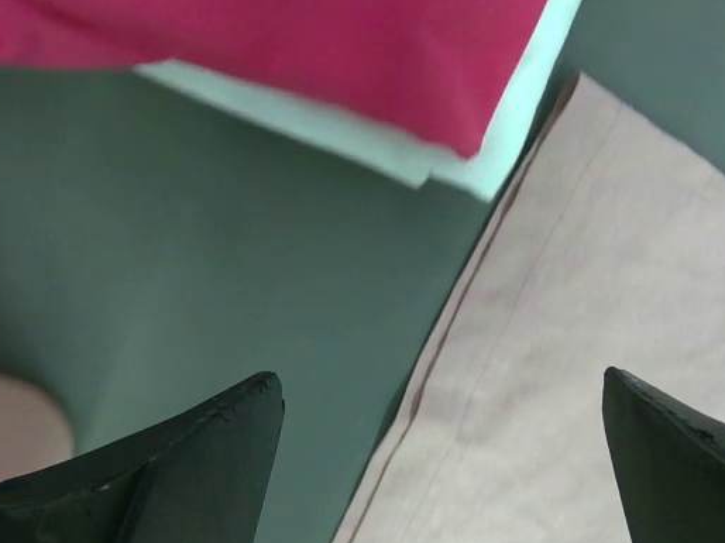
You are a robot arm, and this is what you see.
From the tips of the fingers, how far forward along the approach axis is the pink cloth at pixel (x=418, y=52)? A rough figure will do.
Approx. 6 cm.
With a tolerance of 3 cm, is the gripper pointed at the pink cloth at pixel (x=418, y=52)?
No.
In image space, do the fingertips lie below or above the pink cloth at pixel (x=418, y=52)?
Below.
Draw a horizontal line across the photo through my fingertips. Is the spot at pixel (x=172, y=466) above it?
No.
